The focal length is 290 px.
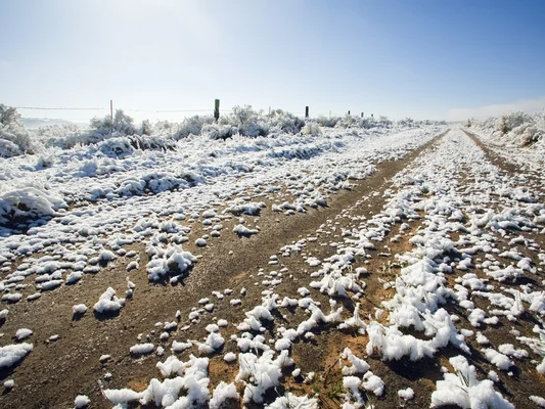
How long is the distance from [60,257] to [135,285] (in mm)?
2001

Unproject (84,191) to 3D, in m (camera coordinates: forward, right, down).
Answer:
(8.86, -5.74, -0.39)

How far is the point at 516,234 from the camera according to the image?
6729 mm

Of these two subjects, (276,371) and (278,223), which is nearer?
(276,371)

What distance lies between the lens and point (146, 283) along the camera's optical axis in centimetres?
485

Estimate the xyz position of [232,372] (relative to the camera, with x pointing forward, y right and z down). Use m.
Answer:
(3.21, -0.44, 1.85)

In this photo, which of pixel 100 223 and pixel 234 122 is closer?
pixel 100 223

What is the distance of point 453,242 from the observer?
6.19m

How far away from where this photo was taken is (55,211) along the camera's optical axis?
7611 mm

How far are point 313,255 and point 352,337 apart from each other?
224 centimetres

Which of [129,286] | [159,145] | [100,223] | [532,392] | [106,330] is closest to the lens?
[532,392]

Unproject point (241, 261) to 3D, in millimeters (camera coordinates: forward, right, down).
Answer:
(5587, -587, 1086)

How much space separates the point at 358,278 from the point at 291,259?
4.23 feet

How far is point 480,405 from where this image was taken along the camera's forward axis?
8.66ft

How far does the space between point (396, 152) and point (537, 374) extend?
18.6 m

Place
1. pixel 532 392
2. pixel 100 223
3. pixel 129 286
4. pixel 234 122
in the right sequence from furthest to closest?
pixel 234 122, pixel 100 223, pixel 129 286, pixel 532 392

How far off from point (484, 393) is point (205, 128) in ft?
76.6

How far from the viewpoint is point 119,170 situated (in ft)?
37.1

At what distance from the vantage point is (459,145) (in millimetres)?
26269

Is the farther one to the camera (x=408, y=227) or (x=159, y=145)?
(x=159, y=145)

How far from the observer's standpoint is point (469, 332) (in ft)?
12.1

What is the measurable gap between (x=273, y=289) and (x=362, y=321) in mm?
1418

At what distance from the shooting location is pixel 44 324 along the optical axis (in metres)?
3.90
